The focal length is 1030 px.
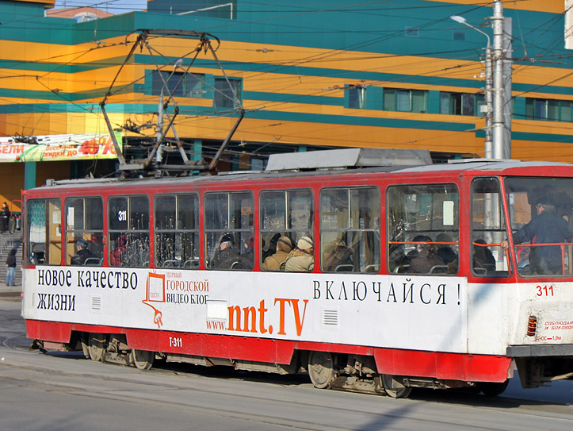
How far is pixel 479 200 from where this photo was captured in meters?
11.6

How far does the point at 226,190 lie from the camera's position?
14418 mm

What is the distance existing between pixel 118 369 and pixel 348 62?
46.4 meters

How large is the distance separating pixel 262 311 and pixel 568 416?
4449mm

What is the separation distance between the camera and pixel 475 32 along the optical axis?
6271 cm

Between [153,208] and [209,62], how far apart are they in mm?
40861

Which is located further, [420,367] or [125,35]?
[125,35]

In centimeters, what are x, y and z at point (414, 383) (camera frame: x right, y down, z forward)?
(154, 203, 1237)

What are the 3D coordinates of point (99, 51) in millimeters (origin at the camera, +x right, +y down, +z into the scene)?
(-11336, -9955, 62956)

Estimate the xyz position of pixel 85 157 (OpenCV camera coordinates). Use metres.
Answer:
(-10.84, -3.12, 55.97)

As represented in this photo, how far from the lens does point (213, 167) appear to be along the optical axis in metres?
16.6

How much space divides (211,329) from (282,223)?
2118 mm

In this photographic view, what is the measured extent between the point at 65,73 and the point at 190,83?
1142cm

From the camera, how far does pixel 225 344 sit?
1456 centimetres

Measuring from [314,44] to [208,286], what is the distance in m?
46.2

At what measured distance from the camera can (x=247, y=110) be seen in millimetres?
58010

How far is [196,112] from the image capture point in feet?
179

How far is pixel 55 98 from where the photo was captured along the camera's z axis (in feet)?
212

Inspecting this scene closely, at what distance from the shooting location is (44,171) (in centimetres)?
6523

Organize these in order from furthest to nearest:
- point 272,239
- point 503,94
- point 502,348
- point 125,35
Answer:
point 125,35, point 503,94, point 272,239, point 502,348

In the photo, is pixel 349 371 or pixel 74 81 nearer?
pixel 349 371

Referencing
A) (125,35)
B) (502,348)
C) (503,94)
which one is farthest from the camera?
(125,35)

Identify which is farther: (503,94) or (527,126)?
(527,126)
